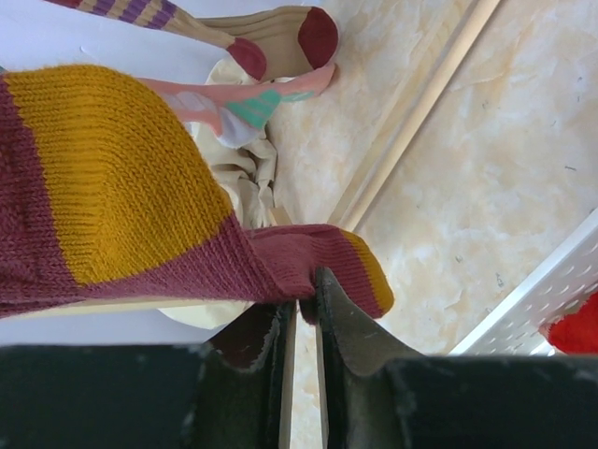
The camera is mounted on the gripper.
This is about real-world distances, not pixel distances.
The estimated distance from pixel 380,332 to pixel 519,28 is 11.5 in.
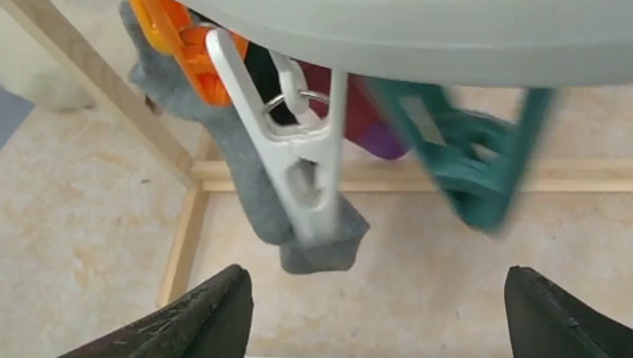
The estimated distance from pixel 552,129 to pixel 206,298 is 19.7 in.
